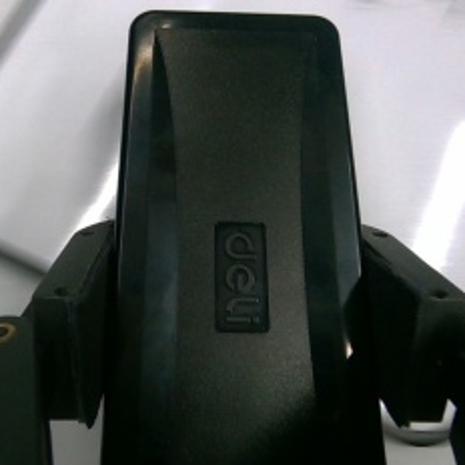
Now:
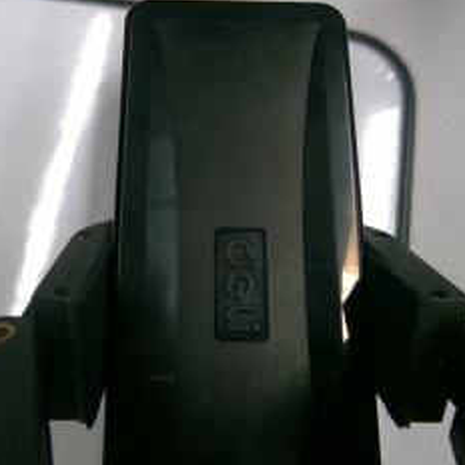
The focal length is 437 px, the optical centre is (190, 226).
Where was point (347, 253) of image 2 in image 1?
moved
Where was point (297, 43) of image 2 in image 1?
moved
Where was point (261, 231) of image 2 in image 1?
moved
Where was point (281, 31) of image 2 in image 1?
moved
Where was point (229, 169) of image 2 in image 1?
moved
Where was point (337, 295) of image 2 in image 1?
moved
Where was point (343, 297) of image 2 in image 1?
moved
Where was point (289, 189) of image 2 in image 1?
moved
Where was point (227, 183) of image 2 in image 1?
moved
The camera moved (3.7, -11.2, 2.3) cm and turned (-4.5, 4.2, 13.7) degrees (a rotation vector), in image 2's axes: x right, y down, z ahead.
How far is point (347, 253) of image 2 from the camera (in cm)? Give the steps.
In image 1: it moved, so can't triangulate
Depth by eye ≈ 7.8 cm
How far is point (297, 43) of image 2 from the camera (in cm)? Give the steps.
In image 1: it moved, so can't triangulate
Depth by eye ≈ 8.6 cm
